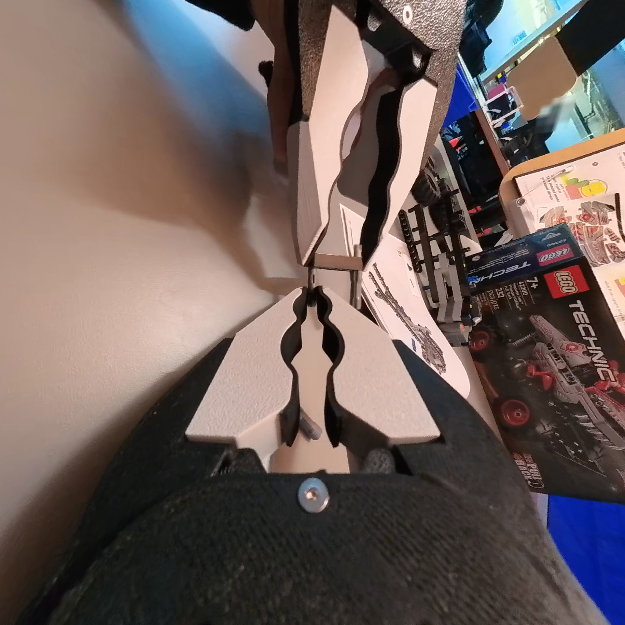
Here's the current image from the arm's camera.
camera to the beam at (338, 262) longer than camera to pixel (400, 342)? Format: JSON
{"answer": true}
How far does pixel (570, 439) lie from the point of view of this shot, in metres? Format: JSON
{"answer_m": 0.299}
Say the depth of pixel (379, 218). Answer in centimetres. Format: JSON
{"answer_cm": 15.5}
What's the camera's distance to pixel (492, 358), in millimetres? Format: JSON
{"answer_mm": 345}
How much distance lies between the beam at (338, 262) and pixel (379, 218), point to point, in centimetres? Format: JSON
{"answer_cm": 3.6}
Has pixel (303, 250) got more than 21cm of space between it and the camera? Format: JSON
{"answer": false}
